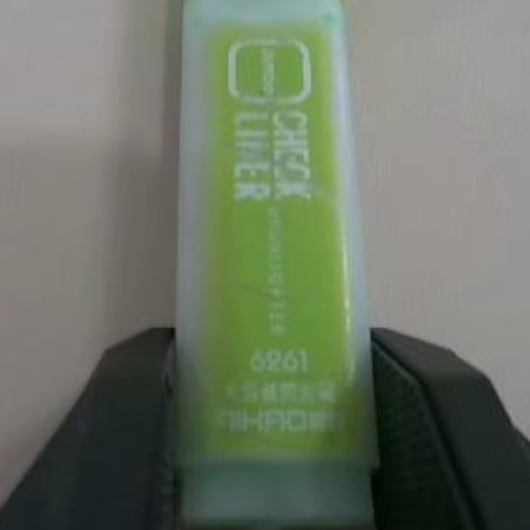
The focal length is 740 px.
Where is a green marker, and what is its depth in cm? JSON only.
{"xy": [272, 321], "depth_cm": 9.0}
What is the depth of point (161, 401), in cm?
7.7
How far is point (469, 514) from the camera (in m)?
0.062
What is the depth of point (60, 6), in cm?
12.8
